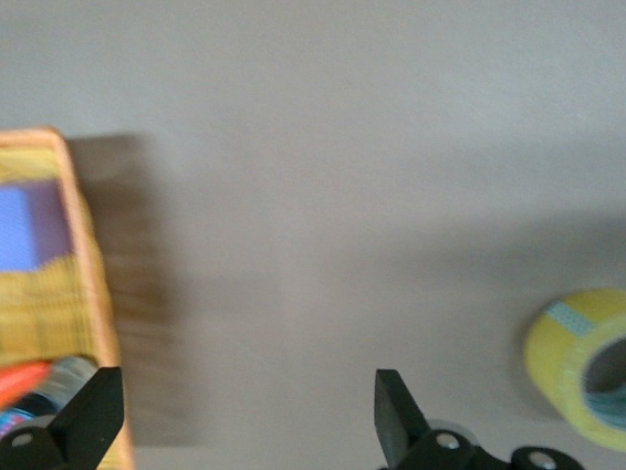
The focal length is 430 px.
What's the forward offset of the tape near (575, 341) from the fingertips along the tool axis?
0.128 m
Check whether the tape near (575, 341) lies right of the TCP. Return a boolean.
True
